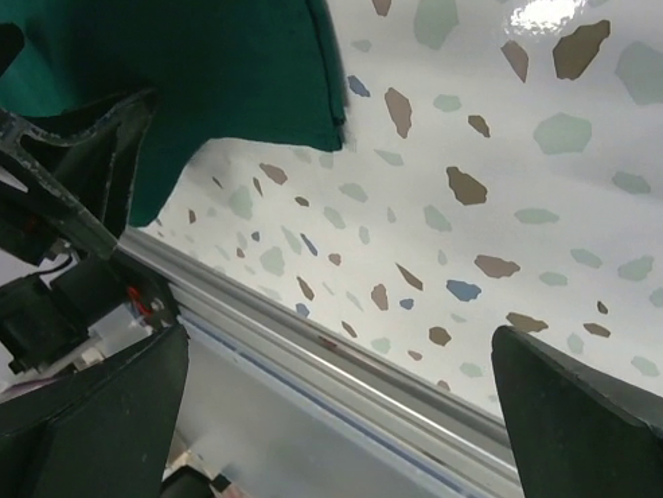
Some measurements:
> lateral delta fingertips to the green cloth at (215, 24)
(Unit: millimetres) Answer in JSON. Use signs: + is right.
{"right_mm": -54}
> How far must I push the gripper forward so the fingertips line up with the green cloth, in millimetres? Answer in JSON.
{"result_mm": 144}
